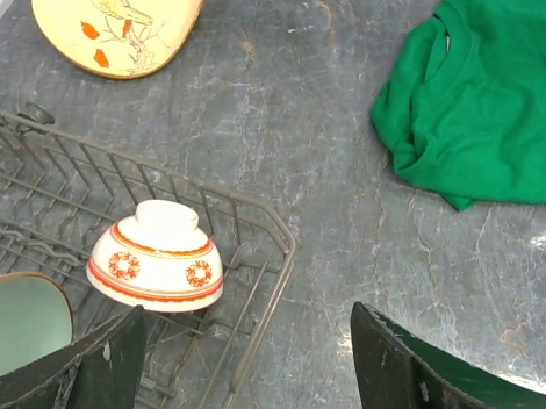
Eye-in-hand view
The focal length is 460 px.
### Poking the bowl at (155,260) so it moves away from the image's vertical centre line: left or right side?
Right

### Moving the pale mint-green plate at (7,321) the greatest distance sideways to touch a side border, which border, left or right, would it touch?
Right

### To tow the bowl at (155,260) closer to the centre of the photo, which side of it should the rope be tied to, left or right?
Right

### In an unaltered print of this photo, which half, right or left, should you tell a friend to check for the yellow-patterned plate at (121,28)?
Left

